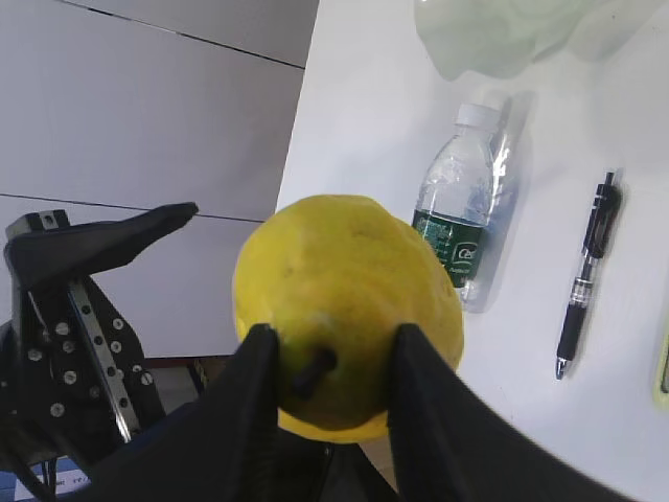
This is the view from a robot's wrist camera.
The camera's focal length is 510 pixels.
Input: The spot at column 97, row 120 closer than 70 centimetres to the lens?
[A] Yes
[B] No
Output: B
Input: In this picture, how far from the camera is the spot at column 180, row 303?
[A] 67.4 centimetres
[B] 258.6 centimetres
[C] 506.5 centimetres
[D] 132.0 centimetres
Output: D
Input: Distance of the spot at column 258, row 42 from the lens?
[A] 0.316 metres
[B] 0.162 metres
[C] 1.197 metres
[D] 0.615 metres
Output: C
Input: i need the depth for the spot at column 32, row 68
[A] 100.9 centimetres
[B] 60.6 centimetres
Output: A
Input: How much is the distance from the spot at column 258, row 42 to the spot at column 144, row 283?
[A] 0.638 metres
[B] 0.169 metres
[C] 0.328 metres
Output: A
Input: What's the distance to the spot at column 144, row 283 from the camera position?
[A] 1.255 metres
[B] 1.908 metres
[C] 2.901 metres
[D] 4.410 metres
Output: A
